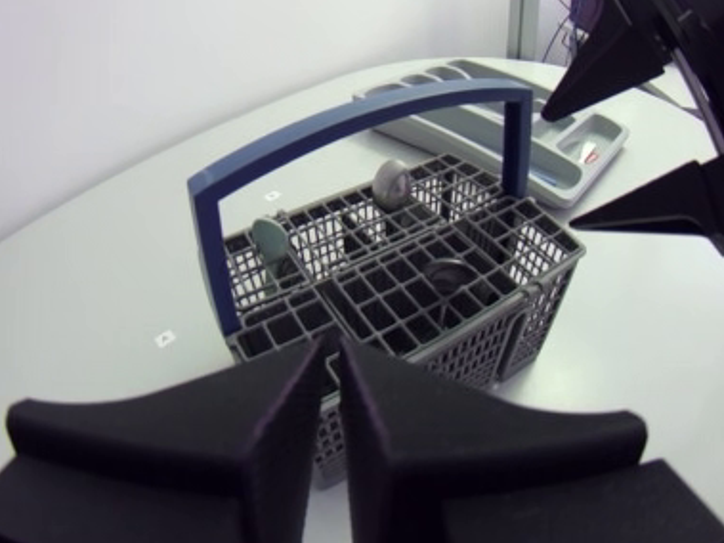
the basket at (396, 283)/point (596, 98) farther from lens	The basket at (396, 283).
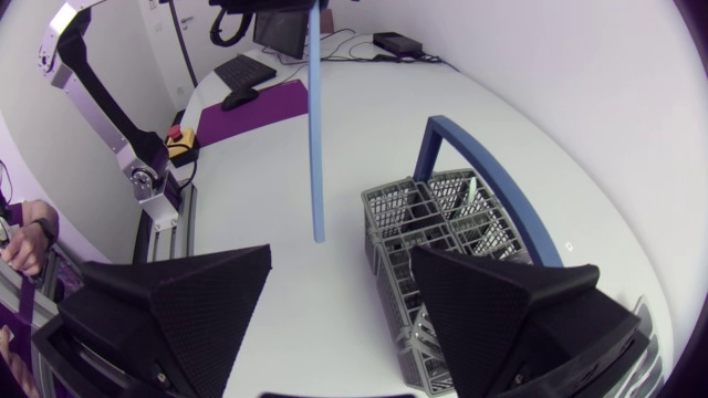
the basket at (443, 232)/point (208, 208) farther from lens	Point (208, 208).
